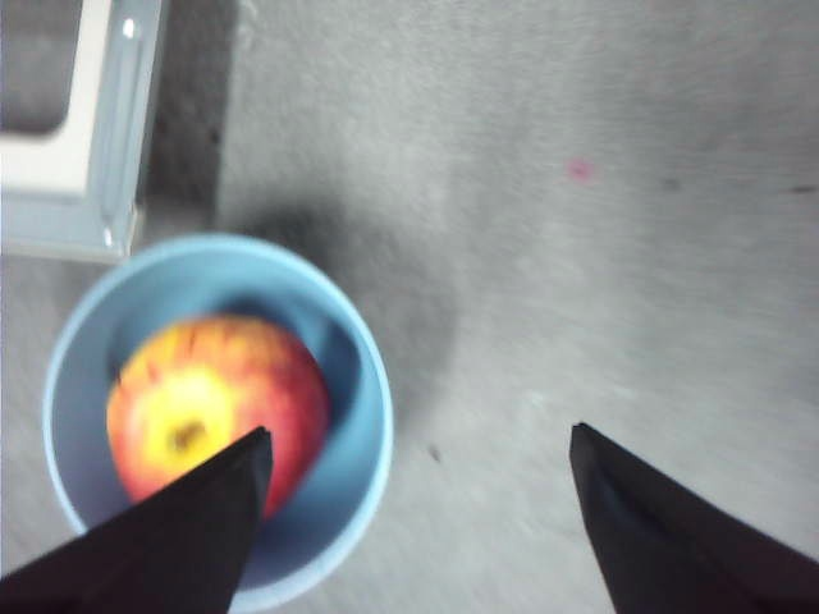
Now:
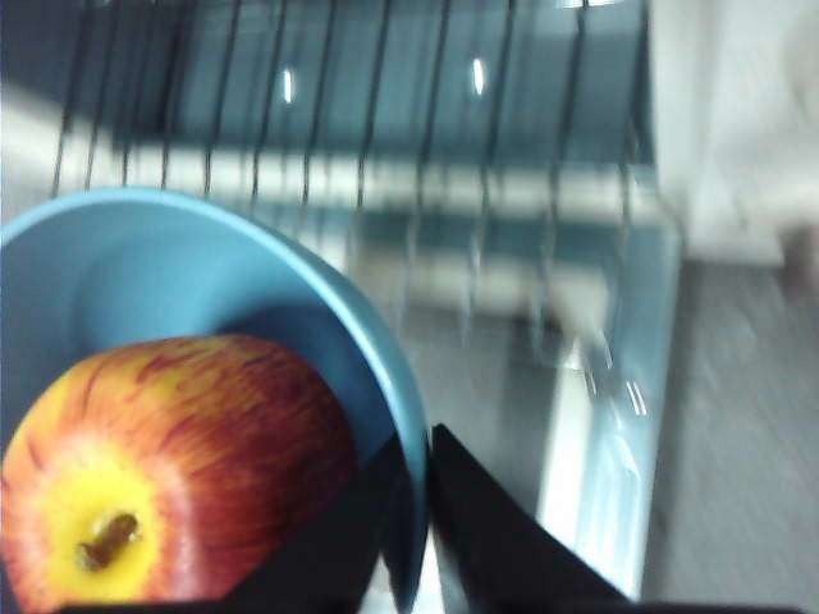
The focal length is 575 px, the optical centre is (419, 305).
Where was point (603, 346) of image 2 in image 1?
out of view
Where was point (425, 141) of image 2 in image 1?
out of view
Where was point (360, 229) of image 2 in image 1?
out of view
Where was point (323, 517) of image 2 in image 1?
on the gripper
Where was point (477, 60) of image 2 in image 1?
out of view
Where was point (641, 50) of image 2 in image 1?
out of view
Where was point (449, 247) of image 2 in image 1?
out of view
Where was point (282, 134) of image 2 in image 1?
out of view
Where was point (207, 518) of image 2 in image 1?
moved
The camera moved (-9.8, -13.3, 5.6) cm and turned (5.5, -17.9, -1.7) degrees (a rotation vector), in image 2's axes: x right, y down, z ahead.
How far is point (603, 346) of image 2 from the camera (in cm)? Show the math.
Match in image 1: out of view, so can't triangulate
Estimated depth ≈ 24.0 cm
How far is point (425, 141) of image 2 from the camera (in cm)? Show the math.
Match in image 1: out of view, so can't triangulate
Estimated depth ≈ 28.1 cm
